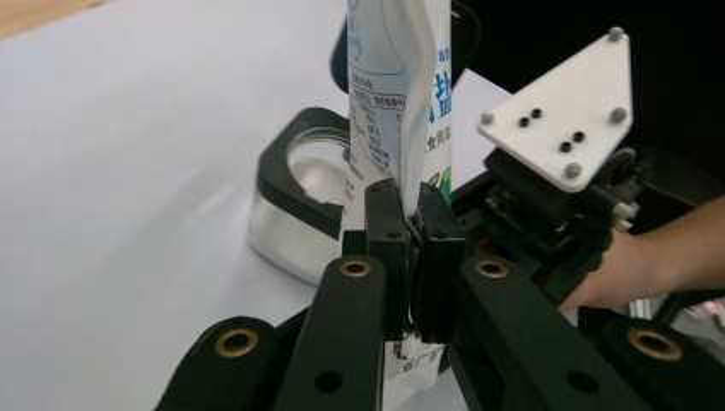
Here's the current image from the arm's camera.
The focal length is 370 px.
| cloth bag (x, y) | Cloth bag not visible |
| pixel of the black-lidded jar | <294, 184> |
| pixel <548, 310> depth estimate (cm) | 6.1 |
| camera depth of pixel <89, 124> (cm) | 26.4 |
